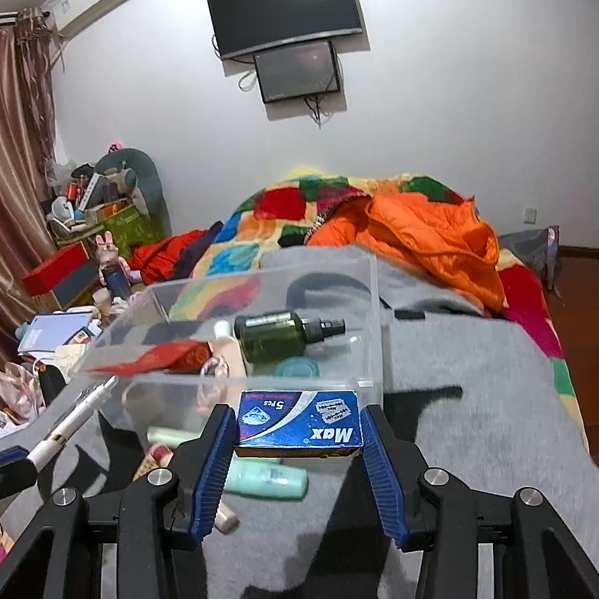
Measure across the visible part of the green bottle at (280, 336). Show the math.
Actual size ≈ 9.7 cm
Opposite edges: (238, 341), (345, 330)
Apparent size = √((345 − 238)² + (341 − 330)²) = 108 px
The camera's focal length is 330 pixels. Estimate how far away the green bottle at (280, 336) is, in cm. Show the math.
Distance = focal length × actual size / apparent size = 330 × 9.7 / 108 = 29.6 cm
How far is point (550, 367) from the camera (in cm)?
26.9
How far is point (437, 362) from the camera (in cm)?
26.5
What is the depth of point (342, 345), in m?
0.318
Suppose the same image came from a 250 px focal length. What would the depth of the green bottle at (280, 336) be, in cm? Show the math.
Distance = focal length × actual size / apparent size = 250 × 9.7 / 108 = 22.5 cm
